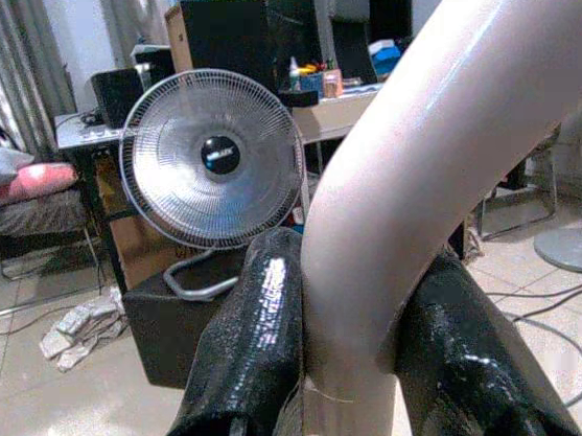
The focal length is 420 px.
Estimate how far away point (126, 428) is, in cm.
98.4
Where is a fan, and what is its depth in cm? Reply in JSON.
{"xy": [211, 151], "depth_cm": 95.1}
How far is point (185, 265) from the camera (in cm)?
107.7
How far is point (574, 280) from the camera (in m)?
1.331
